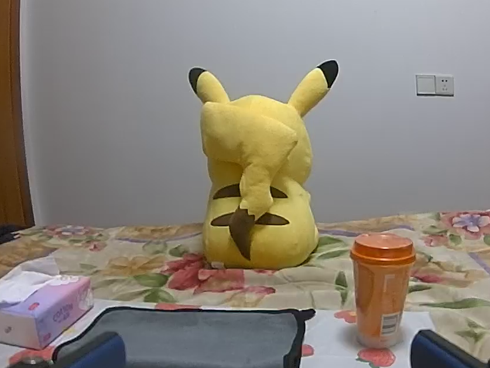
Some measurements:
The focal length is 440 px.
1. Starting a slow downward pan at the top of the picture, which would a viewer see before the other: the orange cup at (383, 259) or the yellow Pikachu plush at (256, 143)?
the yellow Pikachu plush
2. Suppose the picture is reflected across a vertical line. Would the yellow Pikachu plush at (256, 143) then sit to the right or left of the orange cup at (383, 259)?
right
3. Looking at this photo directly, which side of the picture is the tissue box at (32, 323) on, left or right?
left
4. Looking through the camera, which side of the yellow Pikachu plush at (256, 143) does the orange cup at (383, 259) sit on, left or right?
right
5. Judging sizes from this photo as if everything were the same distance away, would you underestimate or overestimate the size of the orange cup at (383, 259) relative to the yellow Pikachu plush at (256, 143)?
overestimate
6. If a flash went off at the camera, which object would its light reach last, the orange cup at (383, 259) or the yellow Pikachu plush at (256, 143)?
the yellow Pikachu plush
